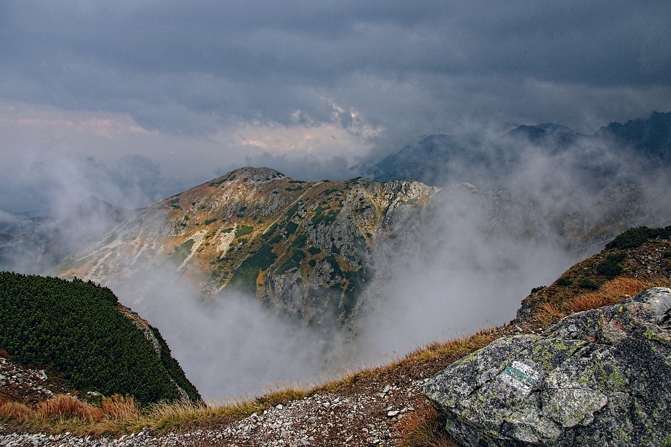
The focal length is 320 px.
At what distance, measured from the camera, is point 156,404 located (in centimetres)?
1104

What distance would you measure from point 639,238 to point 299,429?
2833 centimetres

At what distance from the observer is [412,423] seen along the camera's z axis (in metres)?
7.00

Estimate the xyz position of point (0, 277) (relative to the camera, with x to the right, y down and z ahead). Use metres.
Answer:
(-20.67, 3.35, 19.70)

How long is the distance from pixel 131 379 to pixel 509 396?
17.3 meters

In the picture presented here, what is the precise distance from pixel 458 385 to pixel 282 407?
5.08 m

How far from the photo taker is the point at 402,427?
7002 mm

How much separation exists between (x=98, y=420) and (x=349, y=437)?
25.5 feet

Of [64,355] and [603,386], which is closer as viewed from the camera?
[603,386]

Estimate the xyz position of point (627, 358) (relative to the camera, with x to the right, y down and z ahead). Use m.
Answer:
(4.83, 2.23, 5.26)

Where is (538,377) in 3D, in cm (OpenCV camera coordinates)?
(370, 282, 580)

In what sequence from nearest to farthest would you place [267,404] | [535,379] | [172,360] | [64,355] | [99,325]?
[535,379]
[267,404]
[64,355]
[99,325]
[172,360]

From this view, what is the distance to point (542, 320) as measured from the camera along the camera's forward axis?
10430 millimetres

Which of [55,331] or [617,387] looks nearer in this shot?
[617,387]

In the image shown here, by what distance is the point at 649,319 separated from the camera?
18.4ft

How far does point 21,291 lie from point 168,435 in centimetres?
1722

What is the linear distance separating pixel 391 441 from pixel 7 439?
1028 cm

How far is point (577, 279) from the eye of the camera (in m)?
22.1

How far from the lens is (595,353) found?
5.63 meters

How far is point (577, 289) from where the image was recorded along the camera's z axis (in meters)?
20.0

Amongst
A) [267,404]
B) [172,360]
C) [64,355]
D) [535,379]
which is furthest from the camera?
[172,360]

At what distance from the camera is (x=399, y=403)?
8.03 metres
